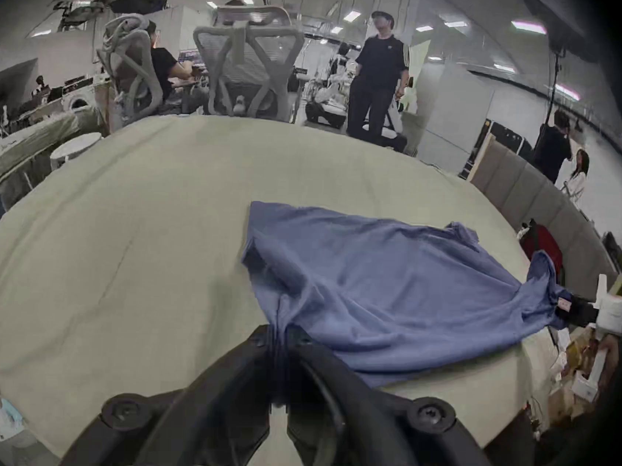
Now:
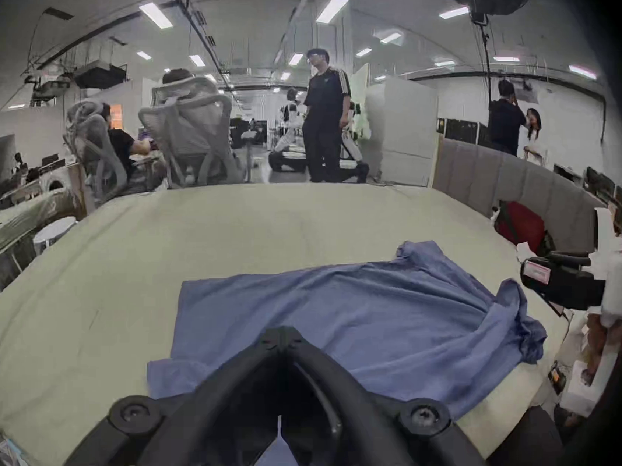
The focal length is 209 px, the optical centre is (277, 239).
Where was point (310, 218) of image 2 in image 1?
[366, 172]
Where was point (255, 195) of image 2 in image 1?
[310, 138]
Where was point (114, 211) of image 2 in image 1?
[148, 129]
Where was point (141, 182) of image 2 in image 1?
[177, 105]
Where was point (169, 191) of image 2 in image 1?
[213, 117]
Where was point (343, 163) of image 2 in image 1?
[384, 130]
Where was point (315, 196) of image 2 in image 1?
[370, 155]
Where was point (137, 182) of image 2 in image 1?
[172, 105]
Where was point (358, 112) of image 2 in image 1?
[410, 85]
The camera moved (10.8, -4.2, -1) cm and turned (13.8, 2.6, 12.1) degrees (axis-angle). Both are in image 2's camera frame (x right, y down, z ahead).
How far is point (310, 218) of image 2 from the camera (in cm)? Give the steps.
In image 1: (366, 172)
Lens distortion: too large to triangulate
Depth: about 62.9 cm
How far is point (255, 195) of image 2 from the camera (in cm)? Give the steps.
In image 1: (310, 138)
Lens distortion: too large to triangulate
Depth: about 84.2 cm
